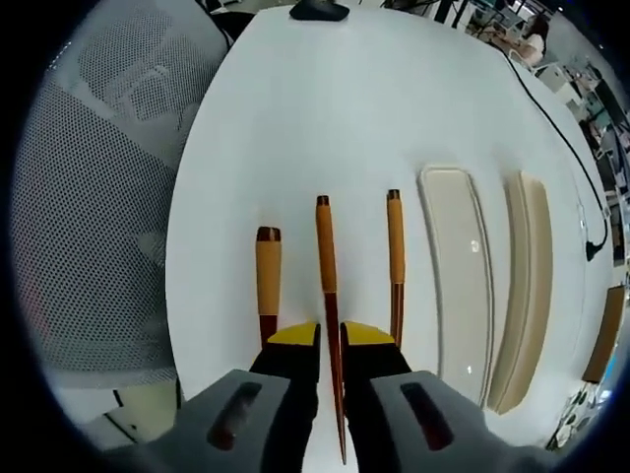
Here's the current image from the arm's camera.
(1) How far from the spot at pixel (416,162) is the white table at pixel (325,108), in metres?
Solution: ~0.088 metres
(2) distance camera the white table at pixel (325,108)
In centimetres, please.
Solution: ~15.7 centimetres
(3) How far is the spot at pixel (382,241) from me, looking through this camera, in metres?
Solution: ~0.133 metres
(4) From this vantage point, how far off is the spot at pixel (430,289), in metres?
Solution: ~0.127 metres
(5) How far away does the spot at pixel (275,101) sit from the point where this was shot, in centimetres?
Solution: ~15.9 centimetres
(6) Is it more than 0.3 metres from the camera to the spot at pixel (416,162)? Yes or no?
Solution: No
